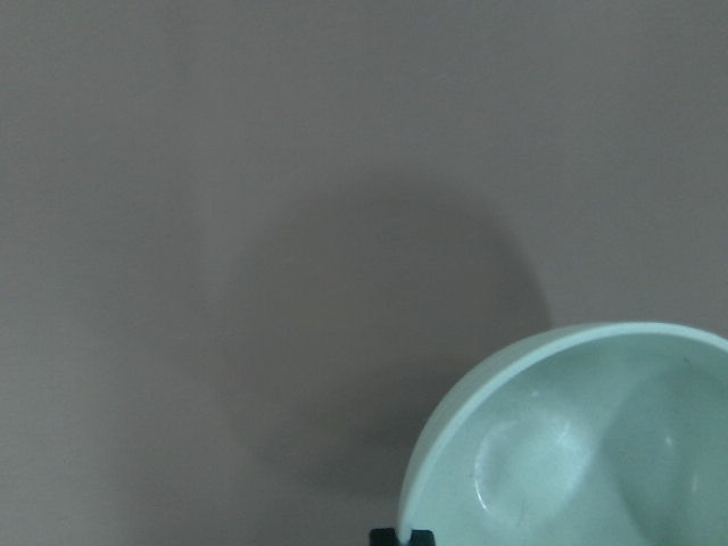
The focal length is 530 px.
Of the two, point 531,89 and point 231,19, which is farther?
point 531,89

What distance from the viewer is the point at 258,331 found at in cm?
20.7

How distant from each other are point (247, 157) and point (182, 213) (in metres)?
0.031

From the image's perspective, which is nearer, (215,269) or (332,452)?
(215,269)

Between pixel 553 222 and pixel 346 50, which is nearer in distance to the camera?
pixel 346 50

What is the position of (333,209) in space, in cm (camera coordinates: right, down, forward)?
(-1.2, -2.5, 20.2)

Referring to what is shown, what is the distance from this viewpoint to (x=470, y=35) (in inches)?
7.73

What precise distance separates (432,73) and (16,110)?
14.5 cm

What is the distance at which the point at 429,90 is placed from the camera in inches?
7.80

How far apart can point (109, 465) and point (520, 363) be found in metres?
0.163

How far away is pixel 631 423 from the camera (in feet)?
0.640

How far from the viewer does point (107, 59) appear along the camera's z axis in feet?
0.586

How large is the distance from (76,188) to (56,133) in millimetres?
19

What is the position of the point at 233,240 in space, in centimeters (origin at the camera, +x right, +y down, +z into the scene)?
(-4.9, -1.3, 19.8)

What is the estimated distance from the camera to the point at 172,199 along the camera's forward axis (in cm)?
19.2

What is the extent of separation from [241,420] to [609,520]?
14.6cm

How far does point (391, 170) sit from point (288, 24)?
0.206ft

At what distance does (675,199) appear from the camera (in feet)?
0.737

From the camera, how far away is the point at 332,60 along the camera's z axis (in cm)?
19.0

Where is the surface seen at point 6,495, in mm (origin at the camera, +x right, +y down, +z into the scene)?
(-140, 86, 205)

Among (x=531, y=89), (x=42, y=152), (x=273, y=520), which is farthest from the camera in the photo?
(x=273, y=520)

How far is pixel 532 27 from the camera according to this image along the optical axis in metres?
0.199

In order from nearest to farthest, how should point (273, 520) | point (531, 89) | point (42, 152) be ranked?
point (42, 152), point (531, 89), point (273, 520)
